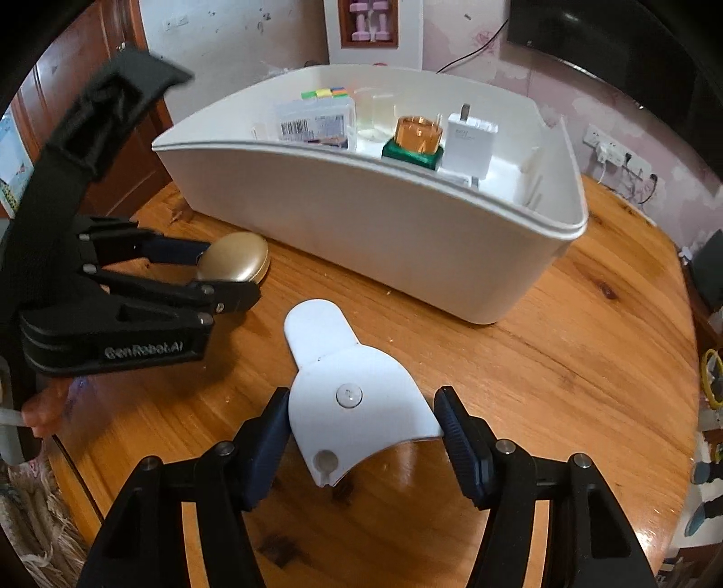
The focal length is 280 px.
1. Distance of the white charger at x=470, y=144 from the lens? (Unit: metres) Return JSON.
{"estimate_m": 0.203}
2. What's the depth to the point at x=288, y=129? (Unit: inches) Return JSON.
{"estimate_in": 8.7}
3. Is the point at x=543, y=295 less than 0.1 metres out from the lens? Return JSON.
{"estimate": false}
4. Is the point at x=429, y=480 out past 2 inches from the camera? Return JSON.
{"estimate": true}
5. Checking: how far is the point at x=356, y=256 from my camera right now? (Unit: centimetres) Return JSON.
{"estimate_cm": 15.5}
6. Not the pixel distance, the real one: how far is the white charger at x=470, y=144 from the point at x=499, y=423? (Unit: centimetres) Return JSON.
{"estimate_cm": 22.7}
